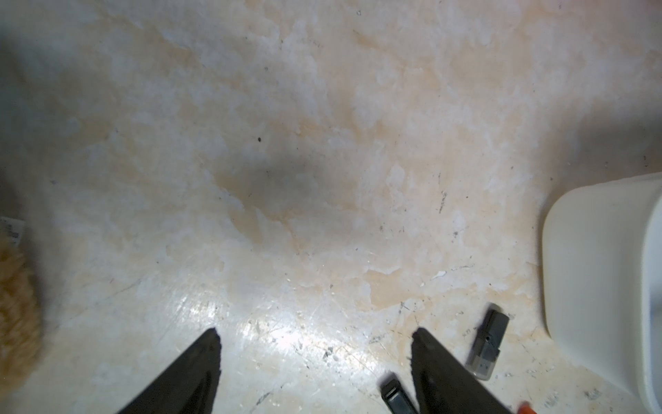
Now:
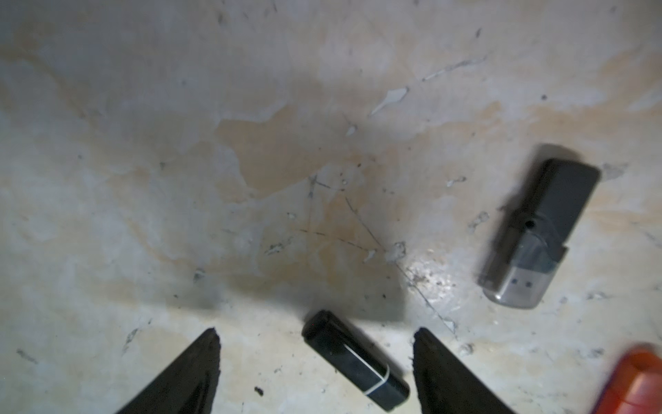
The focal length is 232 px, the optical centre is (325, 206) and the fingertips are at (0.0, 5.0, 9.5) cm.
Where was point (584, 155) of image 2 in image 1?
[502, 309]
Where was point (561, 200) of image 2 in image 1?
[498, 328]
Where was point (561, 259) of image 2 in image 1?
[498, 355]
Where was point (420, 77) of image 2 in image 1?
[450, 268]
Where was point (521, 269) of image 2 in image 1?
[483, 359]
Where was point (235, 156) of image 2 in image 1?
[369, 287]
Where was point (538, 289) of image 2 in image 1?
[490, 370]
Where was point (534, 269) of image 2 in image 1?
[488, 359]
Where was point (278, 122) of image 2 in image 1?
[393, 275]
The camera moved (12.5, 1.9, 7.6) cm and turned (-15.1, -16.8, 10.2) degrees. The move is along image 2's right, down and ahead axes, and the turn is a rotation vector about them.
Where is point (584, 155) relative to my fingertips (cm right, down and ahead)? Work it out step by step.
Same point in image 1: (502, 309)
Lens distortion: small, but non-square pixels can throw off triangulation
Depth ≈ 8.3 cm
Right of the camera = (x − centre x) × depth ÷ focal length = (584 − 325) × 8.3 ÷ 232 = 9.3 cm
Down from the camera = (y − centre y) × depth ÷ focal length = (155 − 206) × 8.3 ÷ 232 = -1.8 cm
From the fingertips = (right, down, depth) − fingertips = (9.3, -1.8, 8.3) − (0.0, 5.0, 9.5) = (9.3, -6.8, -1.2) cm
Between the fingers? no
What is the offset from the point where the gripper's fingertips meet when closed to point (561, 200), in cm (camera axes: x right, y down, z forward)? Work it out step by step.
Same point in image 1: (498, 328)
Lens distortion: small, but non-square pixels can throw off triangulation
Depth ≈ 8.0 cm
Right of the camera = (x − centre x) × depth ÷ focal length = (561 − 325) × 8.0 ÷ 232 = 8.1 cm
Down from the camera = (y − centre y) × depth ÷ focal length = (200 − 206) × 8.0 ÷ 232 = -0.2 cm
From the fingertips = (right, down, depth) − fingertips = (8.1, -0.2, 8.0) − (0.0, 5.0, 9.5) = (8.1, -5.2, -1.5) cm
Between the fingers? no
